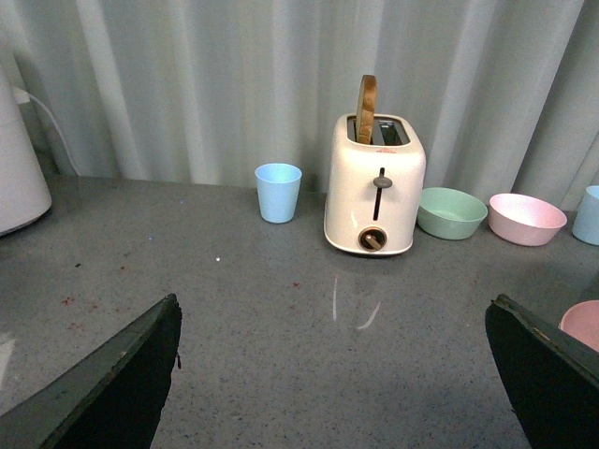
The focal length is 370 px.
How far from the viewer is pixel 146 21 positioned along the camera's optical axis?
2.097 feet

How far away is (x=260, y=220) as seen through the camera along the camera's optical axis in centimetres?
66.6

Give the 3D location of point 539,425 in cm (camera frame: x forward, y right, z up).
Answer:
(8.2, 5.3, -4.3)

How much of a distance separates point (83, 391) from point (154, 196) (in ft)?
2.352

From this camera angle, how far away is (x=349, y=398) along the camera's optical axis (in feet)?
1.197

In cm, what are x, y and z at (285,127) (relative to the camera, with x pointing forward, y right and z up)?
(68.1, -2.4, 18.7)

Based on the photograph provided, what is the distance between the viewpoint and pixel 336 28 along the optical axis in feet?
2.052

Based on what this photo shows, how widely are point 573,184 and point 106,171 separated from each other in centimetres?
95.6

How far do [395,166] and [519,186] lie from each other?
1.346 ft

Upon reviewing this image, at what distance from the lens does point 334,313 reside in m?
0.466

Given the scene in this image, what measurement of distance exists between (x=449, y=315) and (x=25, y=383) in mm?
475

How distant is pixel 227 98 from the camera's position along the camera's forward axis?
696 millimetres

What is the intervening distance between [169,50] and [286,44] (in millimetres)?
209

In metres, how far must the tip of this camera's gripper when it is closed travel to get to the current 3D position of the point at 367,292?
0.416

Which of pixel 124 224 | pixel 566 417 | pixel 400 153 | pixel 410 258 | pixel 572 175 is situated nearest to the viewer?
pixel 566 417

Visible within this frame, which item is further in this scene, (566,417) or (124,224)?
(124,224)

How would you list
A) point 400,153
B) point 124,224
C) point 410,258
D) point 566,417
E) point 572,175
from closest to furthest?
point 566,417
point 400,153
point 410,258
point 124,224
point 572,175

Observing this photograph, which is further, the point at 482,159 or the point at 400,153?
the point at 482,159

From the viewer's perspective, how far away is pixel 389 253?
0.548 meters

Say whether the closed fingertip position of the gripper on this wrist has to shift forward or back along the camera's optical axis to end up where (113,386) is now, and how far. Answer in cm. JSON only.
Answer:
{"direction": "back", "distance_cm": 3.4}

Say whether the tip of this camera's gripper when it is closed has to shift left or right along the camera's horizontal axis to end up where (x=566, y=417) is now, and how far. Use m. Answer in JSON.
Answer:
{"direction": "right", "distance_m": 0.045}

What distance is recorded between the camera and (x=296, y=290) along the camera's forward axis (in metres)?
0.503

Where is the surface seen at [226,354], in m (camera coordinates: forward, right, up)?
(0.407, -0.079, -0.135)

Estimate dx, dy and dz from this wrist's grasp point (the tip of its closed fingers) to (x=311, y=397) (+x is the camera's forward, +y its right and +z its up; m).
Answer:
(0.263, 0.003, -0.142)

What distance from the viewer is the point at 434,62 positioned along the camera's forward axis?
2.073ft

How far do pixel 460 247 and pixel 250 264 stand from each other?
341mm

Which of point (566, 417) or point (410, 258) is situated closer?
point (566, 417)
